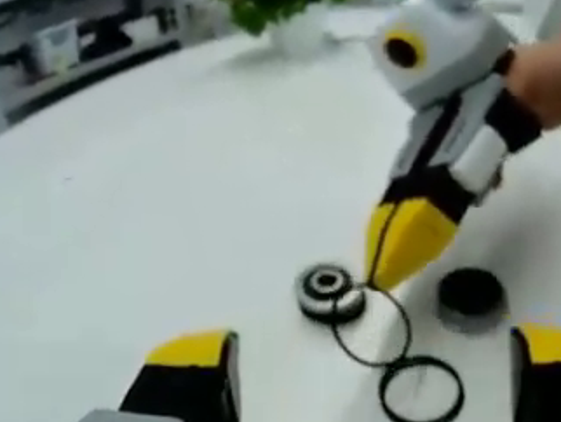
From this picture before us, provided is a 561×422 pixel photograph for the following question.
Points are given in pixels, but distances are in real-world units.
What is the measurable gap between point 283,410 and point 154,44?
99.56 inches

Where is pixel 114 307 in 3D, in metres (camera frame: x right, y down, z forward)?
(-0.132, 0.077, 0.262)

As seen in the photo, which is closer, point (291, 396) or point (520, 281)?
point (291, 396)

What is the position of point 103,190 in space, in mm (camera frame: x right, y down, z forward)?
(-221, -17, 422)

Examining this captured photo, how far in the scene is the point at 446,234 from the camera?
16.9 centimetres

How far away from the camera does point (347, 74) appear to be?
2.194 ft

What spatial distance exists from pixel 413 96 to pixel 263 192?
0.591ft

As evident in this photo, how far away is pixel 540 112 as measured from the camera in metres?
0.19

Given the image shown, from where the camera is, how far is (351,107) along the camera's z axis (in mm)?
515

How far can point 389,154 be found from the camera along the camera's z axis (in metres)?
0.38

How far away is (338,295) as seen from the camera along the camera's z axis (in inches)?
8.44

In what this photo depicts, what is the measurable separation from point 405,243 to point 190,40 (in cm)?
251.8

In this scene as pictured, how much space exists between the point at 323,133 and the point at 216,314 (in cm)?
28.6

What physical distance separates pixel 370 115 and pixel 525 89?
11.97 inches

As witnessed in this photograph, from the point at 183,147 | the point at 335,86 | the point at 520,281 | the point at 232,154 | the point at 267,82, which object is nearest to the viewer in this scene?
the point at 520,281

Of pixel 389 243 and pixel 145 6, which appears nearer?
pixel 389 243

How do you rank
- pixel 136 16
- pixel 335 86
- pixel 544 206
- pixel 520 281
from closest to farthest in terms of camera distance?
pixel 520 281 < pixel 544 206 < pixel 335 86 < pixel 136 16

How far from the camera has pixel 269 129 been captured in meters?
0.49

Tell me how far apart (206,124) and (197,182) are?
176 mm

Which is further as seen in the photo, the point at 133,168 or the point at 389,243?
the point at 133,168

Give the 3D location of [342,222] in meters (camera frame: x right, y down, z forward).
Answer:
(0.051, 0.010, 0.304)

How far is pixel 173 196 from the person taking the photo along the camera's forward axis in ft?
1.26

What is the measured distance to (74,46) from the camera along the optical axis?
1876mm
